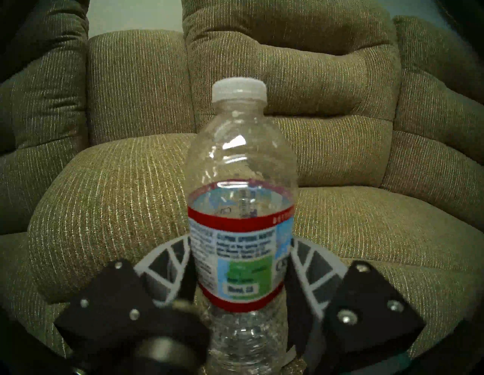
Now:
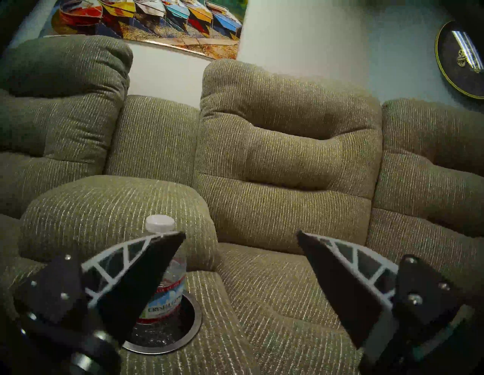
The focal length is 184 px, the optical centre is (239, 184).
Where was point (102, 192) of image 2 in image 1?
[115, 178]
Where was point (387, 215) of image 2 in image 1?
[409, 138]
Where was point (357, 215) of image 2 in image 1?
[382, 140]
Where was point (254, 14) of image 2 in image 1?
out of view
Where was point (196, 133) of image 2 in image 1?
[187, 64]
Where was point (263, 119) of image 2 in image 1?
[271, 35]
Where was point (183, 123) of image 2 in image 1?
[168, 55]
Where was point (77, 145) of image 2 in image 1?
[50, 119]
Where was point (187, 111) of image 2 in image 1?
[168, 38]
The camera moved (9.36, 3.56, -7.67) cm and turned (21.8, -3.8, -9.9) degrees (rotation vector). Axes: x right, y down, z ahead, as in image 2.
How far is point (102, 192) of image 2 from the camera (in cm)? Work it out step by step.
Same point in image 1: (115, 178)
Lens distortion: too large to triangulate
Depth ≈ 29.1 cm
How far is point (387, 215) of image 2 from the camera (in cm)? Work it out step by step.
Same point in image 1: (409, 138)
Lens distortion: too large to triangulate
Depth ≈ 53.5 cm
